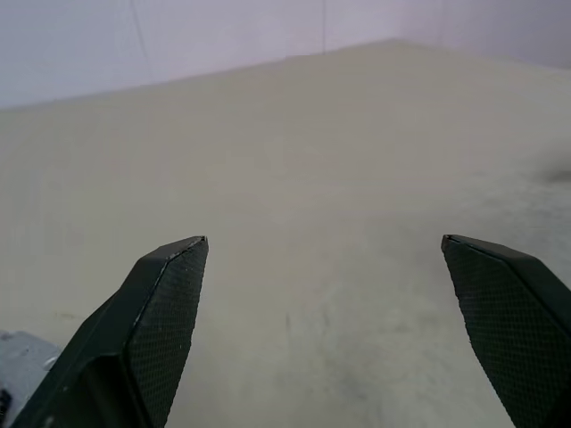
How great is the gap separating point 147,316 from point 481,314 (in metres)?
0.07

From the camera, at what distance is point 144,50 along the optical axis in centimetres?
57.2

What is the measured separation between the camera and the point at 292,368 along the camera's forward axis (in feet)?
0.56

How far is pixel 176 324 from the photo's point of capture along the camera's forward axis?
77 mm

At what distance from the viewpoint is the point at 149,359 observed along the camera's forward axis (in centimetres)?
6.4

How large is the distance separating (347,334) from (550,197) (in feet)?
0.68

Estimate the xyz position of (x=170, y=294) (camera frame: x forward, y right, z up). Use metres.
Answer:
(0.074, -0.024, -0.016)

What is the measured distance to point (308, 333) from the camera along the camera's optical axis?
0.18 metres

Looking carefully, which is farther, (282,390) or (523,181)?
(523,181)

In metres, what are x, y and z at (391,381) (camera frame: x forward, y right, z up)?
(0.159, 0.048, -0.075)

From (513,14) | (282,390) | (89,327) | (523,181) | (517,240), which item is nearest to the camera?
(89,327)

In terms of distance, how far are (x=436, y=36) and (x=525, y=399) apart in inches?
37.08

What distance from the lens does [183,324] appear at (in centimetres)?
8.2

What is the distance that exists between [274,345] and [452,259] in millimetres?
113

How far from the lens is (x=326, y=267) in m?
0.22

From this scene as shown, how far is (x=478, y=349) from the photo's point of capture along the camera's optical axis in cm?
8.5

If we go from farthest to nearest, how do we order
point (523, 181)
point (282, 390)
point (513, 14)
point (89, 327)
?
1. point (513, 14)
2. point (523, 181)
3. point (282, 390)
4. point (89, 327)

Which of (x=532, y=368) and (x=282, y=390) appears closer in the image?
(x=532, y=368)

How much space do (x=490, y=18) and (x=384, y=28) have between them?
262 millimetres

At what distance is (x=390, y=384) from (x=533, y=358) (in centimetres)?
10.6

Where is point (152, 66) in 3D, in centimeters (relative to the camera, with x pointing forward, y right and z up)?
(59.0, -22.4, 25.4)

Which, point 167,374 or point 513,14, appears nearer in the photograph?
point 167,374

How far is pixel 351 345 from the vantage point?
6.95 inches
